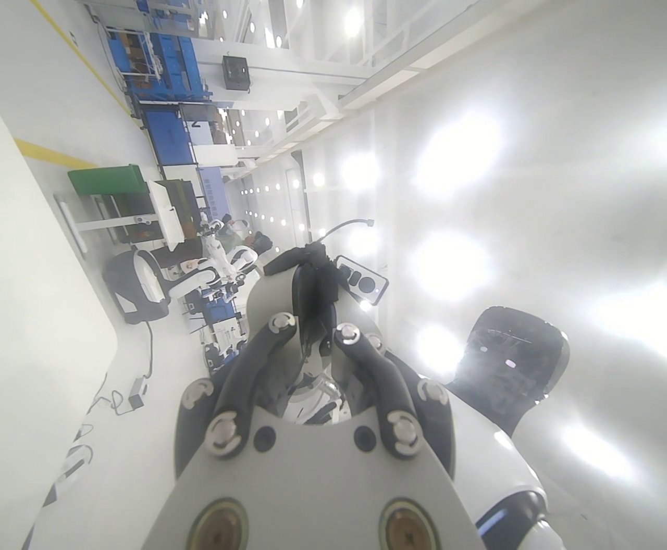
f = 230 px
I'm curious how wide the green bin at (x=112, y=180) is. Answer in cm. Approx. 22.8 cm.
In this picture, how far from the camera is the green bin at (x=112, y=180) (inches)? Approx. 81.1 in.
